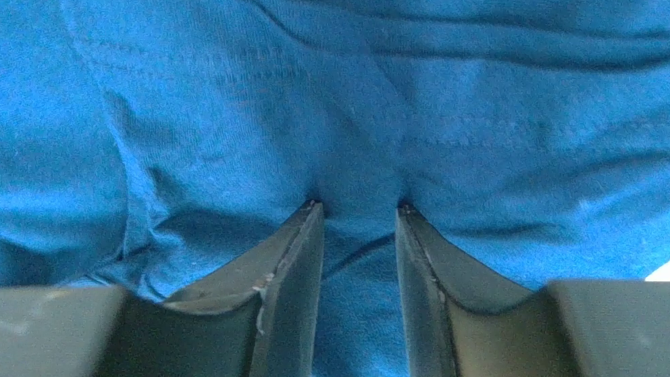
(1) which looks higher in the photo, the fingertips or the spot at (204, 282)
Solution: In the photo, the fingertips appear higher than the spot at (204, 282).
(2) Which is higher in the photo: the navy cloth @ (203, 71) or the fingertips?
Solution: The navy cloth @ (203, 71) is higher in the photo.
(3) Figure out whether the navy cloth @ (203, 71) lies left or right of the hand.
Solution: Left, I think.
